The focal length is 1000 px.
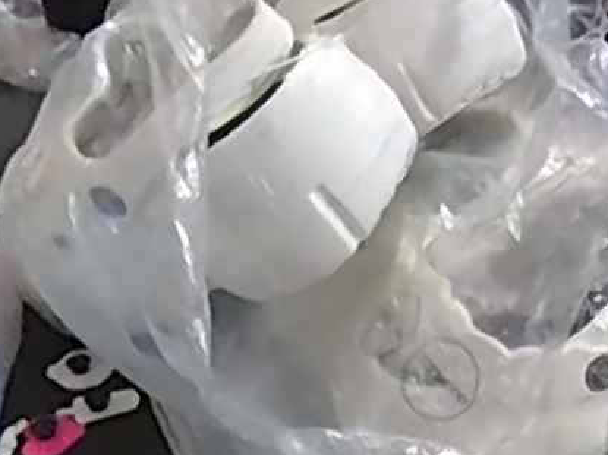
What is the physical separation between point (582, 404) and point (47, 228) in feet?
0.728

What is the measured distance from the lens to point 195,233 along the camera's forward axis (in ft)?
1.094

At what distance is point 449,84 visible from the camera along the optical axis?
0.438 meters

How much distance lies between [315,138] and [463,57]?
10.3 centimetres

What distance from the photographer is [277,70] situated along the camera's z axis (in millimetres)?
375

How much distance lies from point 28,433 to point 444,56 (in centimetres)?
25.3

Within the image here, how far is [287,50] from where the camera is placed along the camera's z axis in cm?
39.8

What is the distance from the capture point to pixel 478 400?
0.355 meters

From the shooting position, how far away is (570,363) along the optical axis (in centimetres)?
37.0

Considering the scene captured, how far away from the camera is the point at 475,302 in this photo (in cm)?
36.8

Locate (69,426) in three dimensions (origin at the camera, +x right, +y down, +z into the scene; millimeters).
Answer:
(-105, 92, 475)

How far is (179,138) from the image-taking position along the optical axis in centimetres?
34.2

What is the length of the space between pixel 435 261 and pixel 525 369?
0.187ft

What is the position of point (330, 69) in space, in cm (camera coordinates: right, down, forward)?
(1.1, -5.9, 37.6)

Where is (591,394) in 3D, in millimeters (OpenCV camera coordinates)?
(112, 65, 374)

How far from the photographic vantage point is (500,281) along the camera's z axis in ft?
1.209
